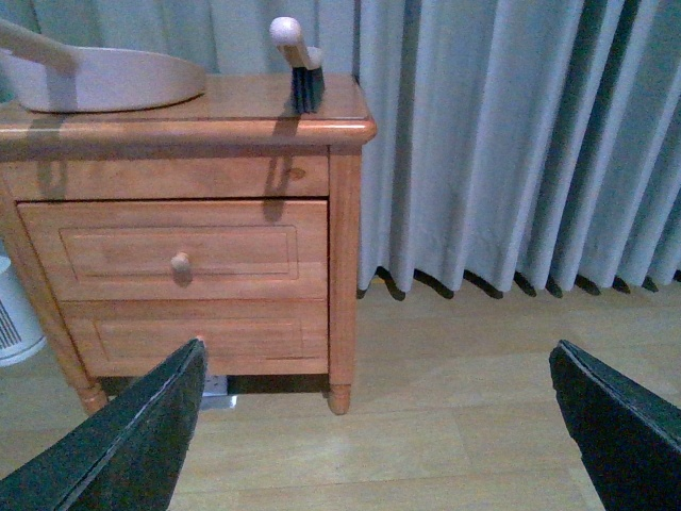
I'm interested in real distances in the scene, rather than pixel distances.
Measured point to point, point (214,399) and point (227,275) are 0.31 meters apart.
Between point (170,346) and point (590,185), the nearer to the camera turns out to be point (170,346).
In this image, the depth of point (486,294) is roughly 1.09 meters.
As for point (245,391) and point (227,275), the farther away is point (245,391).
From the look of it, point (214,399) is 0.76 meters from the camera.
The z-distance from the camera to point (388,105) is 0.80 meters.
